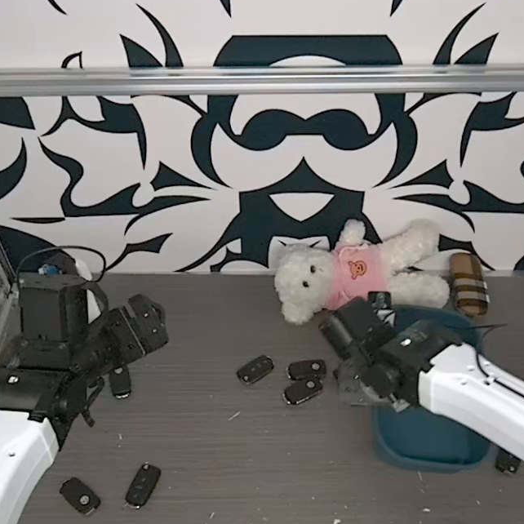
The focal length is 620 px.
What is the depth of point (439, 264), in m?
1.240
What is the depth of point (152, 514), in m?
0.923
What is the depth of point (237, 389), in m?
1.060
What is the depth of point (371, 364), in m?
0.639
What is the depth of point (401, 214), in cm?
116.5
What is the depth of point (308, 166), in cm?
108.5
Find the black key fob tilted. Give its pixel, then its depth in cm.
(253, 370), 106.2 cm
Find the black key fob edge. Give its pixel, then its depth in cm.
(297, 370), 106.5 cm
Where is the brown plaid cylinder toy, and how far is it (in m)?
(471, 291), 1.164 m
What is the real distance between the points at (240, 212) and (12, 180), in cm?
40.6
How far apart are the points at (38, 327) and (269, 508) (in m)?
0.474
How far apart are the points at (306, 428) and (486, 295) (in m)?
0.435
